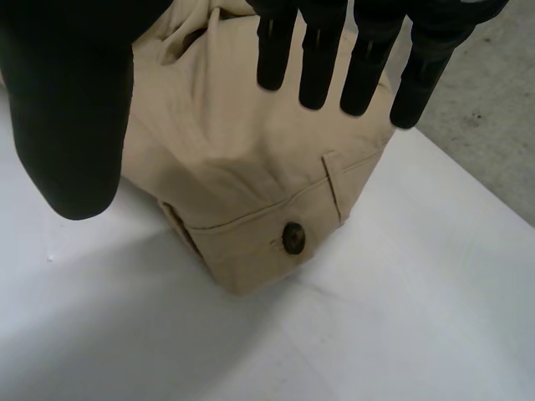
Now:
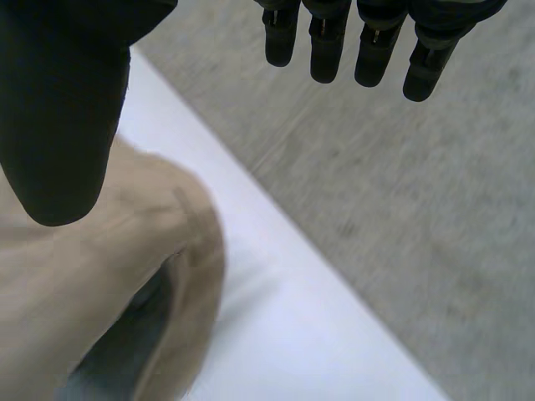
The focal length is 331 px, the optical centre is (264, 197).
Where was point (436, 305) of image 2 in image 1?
out of view
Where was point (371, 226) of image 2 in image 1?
[500, 115]
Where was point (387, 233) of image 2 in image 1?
[521, 119]
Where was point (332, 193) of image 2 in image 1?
[452, 86]
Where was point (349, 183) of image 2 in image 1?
[472, 71]
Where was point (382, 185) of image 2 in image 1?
[515, 66]
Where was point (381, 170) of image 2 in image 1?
[515, 49]
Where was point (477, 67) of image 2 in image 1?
out of view
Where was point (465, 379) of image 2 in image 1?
out of view
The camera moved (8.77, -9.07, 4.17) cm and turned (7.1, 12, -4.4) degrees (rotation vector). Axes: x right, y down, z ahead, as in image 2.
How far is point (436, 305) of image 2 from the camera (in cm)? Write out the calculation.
Same point in image 1: out of view, so can't triangulate
Depth by eye ≈ 55.3 cm
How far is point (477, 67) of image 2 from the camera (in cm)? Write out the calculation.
Same point in image 1: out of view, so can't triangulate
Depth by eye ≈ 48.3 cm
